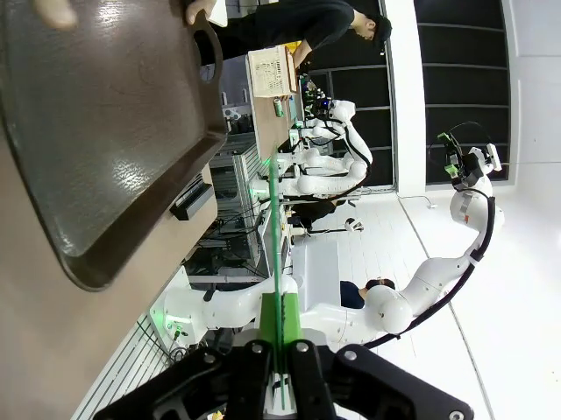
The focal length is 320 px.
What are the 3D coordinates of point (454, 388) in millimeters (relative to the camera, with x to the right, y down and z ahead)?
(1564, 1602, 2250)

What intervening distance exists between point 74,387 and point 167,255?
392 mm

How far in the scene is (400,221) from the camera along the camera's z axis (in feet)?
16.83

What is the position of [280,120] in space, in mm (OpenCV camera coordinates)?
(-10, -722, 2396)

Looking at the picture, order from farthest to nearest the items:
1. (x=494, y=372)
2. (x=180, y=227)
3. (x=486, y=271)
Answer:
(x=486, y=271) → (x=494, y=372) → (x=180, y=227)

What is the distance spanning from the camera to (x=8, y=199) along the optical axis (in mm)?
296

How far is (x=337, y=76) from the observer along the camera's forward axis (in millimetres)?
5430

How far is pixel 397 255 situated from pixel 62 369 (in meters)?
4.49

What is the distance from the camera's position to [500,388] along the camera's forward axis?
2.08 metres

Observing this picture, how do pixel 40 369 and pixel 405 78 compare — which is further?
pixel 405 78

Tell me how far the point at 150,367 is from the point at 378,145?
18.981ft

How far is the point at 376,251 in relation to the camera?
4.54 meters

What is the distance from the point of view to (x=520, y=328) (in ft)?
8.44

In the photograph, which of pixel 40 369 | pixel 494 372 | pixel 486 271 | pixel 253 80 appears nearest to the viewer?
pixel 40 369

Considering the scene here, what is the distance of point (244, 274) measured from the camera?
2553mm

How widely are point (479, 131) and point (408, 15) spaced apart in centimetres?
264.7

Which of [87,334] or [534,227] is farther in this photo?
[534,227]

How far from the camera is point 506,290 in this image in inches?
123.50

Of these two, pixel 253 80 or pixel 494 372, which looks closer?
pixel 253 80

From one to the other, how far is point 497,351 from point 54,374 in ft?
11.46

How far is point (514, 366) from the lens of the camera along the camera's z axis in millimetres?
2215

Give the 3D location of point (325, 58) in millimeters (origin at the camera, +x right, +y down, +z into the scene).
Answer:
(802, -2859, 5328)

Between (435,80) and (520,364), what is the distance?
489.8cm
